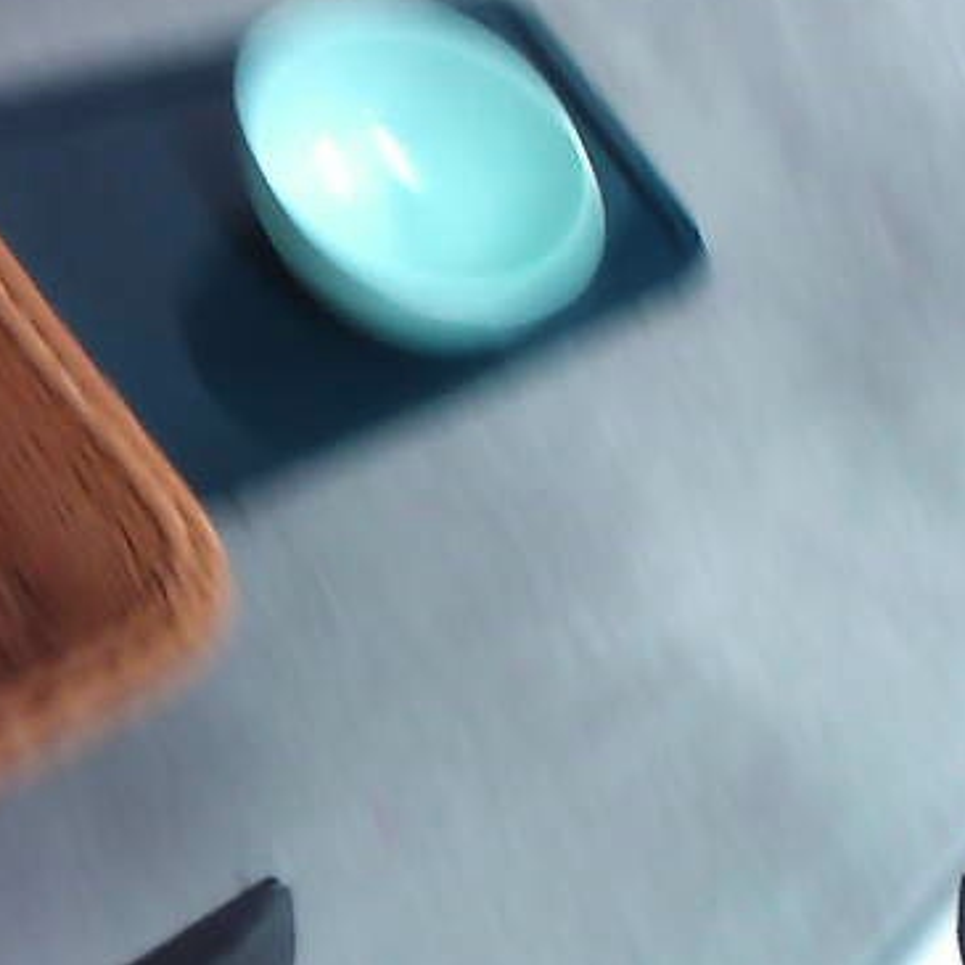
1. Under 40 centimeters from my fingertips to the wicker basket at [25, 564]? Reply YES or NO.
YES
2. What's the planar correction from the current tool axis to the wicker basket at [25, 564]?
16.9 centimeters to the left; 3.2 centimeters down
